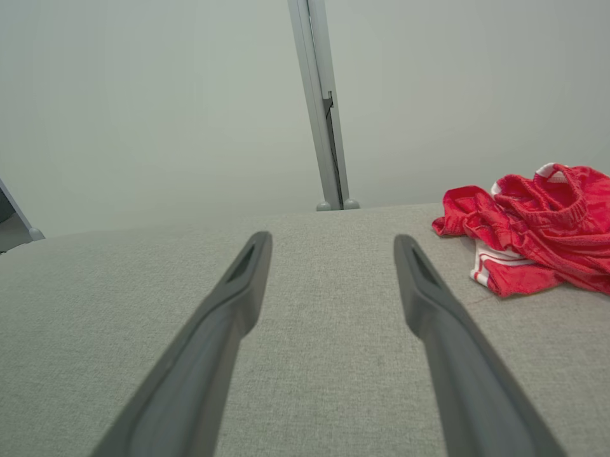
1. What's the camera depth reading for the garment located at (580,242)?
That's 23.3 centimetres.
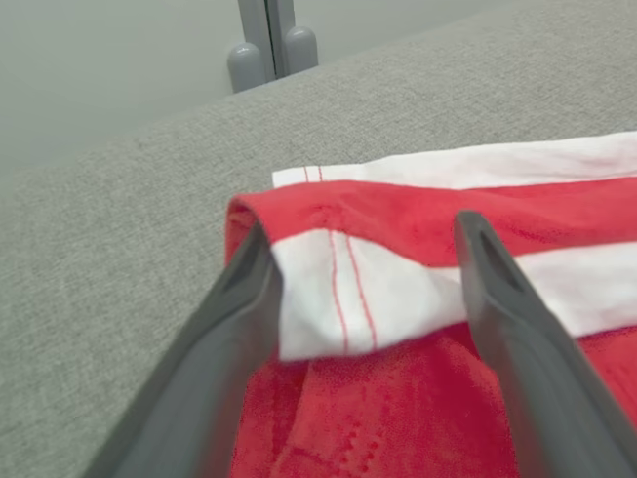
2. What's the camera depth reading for point (489,2)?
That's 64.8 centimetres.
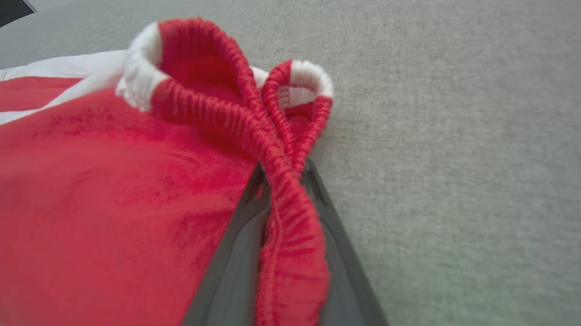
3. What's the camera depth reading for the garment located at (76,191)?
That's 10.7 centimetres.
